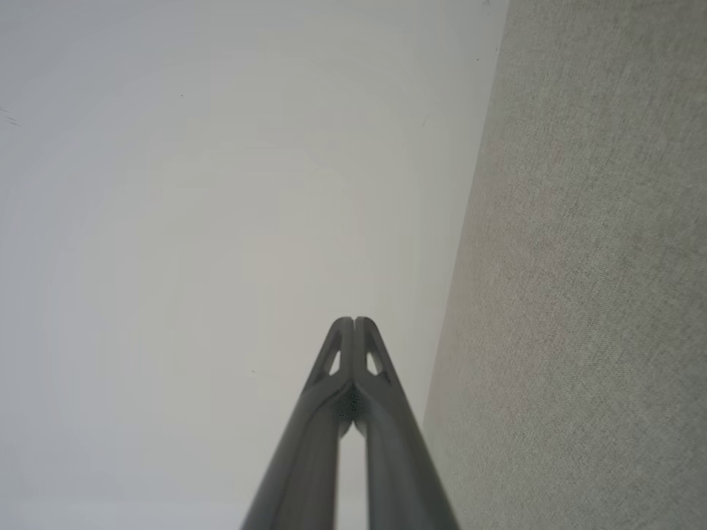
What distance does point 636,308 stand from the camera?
150 mm

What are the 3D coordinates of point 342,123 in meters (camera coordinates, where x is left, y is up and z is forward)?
(0.018, 0.215, 0.551)

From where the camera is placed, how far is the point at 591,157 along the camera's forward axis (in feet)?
0.575

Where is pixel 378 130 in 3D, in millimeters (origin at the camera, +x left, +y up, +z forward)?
(-39, 206, 557)

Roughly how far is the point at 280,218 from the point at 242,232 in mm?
71

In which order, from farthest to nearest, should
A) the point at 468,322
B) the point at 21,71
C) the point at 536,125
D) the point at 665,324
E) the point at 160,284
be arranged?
the point at 160,284 → the point at 21,71 → the point at 468,322 → the point at 536,125 → the point at 665,324

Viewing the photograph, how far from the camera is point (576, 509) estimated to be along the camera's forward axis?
0.188 meters

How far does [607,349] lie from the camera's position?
0.167 m

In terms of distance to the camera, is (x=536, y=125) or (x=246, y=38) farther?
(x=246, y=38)

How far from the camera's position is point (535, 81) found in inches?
9.00

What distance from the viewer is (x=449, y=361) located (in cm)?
39.6

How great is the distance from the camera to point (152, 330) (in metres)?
0.705

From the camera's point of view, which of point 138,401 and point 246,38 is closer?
point 246,38

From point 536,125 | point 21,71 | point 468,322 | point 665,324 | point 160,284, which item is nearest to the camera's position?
point 665,324

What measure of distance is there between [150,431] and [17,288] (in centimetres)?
42.1

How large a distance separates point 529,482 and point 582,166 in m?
0.197

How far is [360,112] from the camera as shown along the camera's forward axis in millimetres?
544

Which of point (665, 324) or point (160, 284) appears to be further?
point (160, 284)

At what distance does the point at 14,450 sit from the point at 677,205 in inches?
45.86

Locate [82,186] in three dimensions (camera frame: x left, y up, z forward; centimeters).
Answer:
(43.6, 12.6, 57.0)

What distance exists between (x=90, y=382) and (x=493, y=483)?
32.50 inches

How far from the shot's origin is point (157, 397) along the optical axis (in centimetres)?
78.7

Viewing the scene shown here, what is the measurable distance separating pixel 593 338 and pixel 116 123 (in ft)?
2.084
